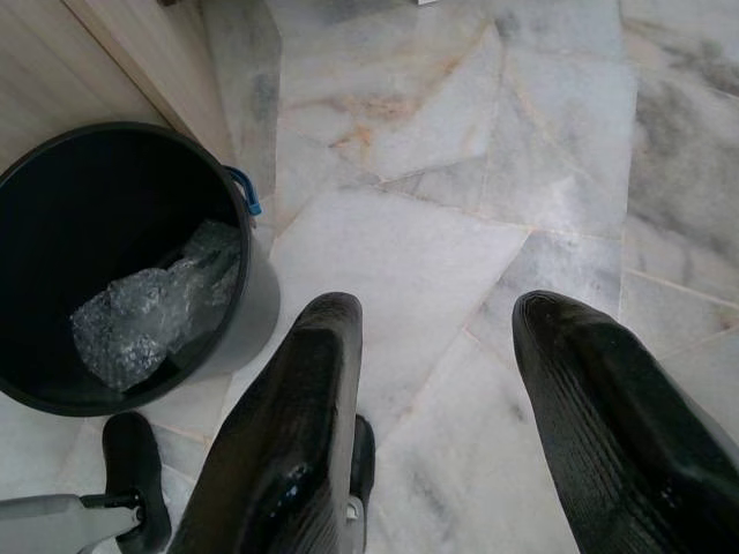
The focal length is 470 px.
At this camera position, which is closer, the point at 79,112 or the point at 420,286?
the point at 79,112

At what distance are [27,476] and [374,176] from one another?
678 millimetres

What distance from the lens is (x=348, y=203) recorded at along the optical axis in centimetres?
73.1

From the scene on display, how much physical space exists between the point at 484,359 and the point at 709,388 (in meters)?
0.336

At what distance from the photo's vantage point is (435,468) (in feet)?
2.139

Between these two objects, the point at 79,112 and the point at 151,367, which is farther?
the point at 151,367

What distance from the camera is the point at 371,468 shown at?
0.636 m

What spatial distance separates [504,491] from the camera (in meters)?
0.647

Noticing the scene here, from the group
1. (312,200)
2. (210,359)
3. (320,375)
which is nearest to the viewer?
(320,375)

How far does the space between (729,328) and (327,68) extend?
74.9 centimetres

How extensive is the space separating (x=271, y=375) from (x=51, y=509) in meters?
0.540

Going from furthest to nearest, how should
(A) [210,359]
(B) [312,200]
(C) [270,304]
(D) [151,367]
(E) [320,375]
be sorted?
1. (B) [312,200]
2. (C) [270,304]
3. (D) [151,367]
4. (A) [210,359]
5. (E) [320,375]

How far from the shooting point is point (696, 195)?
73.1cm

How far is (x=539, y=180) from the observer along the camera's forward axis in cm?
73.2

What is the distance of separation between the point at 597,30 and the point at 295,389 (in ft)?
3.016

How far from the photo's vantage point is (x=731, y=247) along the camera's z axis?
0.718 metres

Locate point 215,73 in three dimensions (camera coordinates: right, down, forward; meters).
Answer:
(-0.265, -0.341, 0.806)

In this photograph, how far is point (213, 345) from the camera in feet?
1.374

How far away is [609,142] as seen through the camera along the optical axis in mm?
744

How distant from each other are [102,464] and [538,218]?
74.7 cm

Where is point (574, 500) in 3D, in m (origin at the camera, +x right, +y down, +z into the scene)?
(0.033, 0.036, 0.073)

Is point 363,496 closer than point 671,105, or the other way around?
point 363,496

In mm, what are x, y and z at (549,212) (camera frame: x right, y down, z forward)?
(281, -89, 723)
